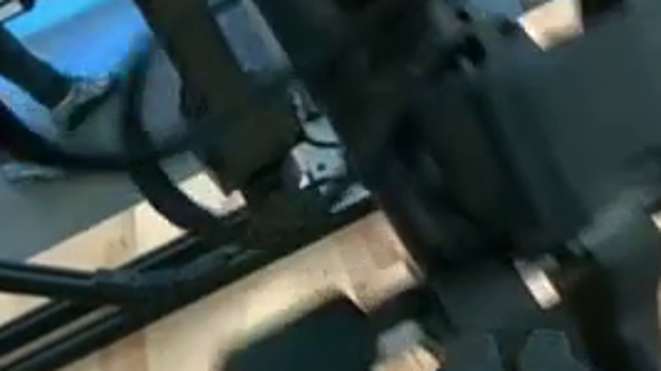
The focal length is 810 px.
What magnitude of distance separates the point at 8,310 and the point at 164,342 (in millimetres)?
202

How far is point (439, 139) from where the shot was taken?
8.18 inches

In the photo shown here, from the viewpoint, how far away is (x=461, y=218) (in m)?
0.208

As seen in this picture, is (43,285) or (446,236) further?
(43,285)

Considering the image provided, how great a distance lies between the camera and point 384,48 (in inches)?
8.64

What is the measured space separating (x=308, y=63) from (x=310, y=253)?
1.611ft

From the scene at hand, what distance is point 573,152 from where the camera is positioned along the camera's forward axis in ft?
0.599

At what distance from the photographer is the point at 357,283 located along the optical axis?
66.5cm

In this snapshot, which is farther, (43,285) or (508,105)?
(43,285)

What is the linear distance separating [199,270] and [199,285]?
1.3cm

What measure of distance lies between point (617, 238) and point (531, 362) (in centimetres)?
11.8

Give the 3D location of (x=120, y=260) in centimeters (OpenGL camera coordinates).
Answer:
(-20.5, -7.6, -82.7)

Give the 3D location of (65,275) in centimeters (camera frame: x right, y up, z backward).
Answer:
(-22.0, -7.7, -70.8)

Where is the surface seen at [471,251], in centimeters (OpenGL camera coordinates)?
(3.7, -1.7, -20.8)

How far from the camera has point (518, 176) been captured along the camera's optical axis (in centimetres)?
19.1

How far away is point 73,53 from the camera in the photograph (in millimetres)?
3407

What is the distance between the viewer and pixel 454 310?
20.2 cm

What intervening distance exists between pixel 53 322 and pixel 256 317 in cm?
20.1

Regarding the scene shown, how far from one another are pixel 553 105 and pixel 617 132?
0.057 feet

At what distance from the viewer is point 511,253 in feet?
0.671
